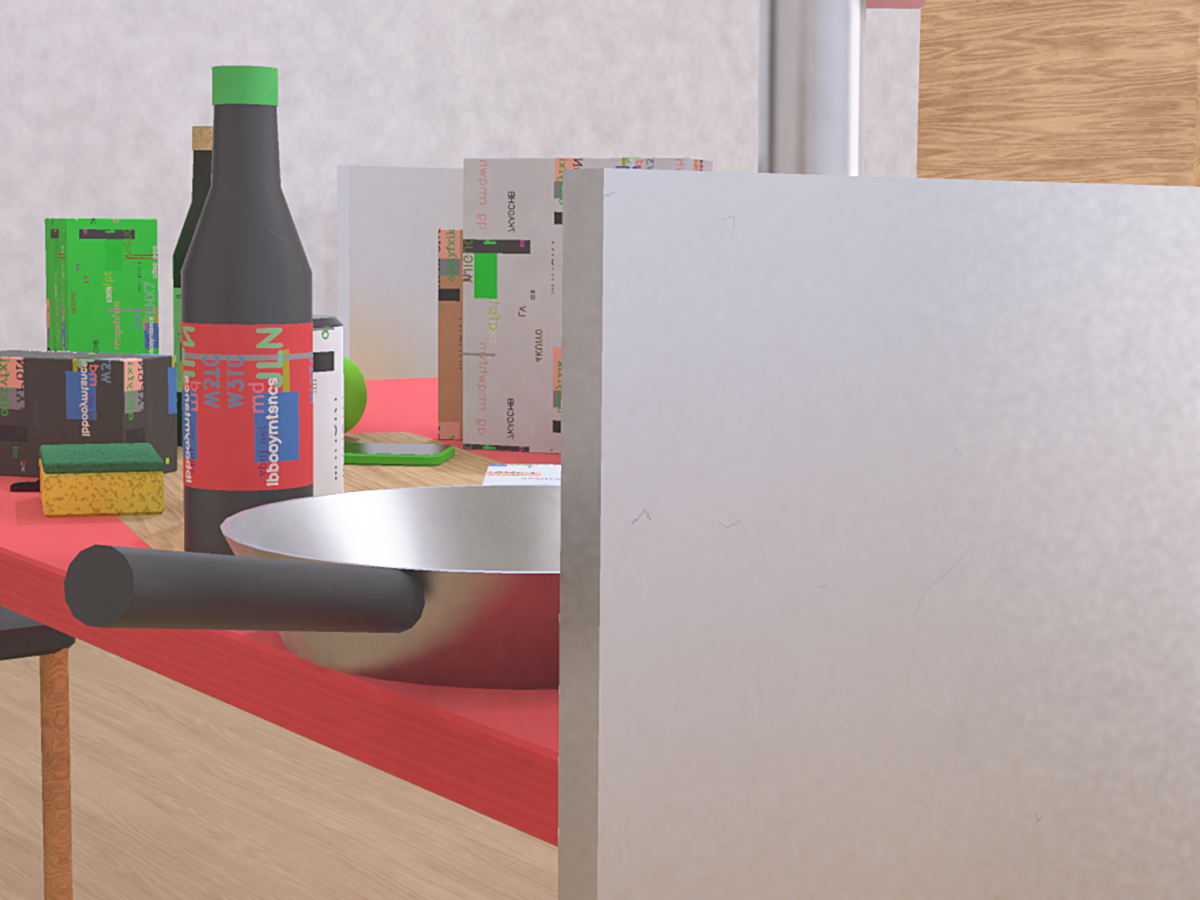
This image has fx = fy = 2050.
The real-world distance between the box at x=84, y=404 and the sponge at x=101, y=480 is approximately 0.17 m.
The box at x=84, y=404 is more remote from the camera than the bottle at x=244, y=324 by 0.36 m.
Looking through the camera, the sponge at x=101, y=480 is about 1.12 m away.
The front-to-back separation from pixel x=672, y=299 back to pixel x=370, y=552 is 0.29 m.
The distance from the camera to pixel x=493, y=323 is 1.47 m.
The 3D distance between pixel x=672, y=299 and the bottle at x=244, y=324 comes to 0.38 m.
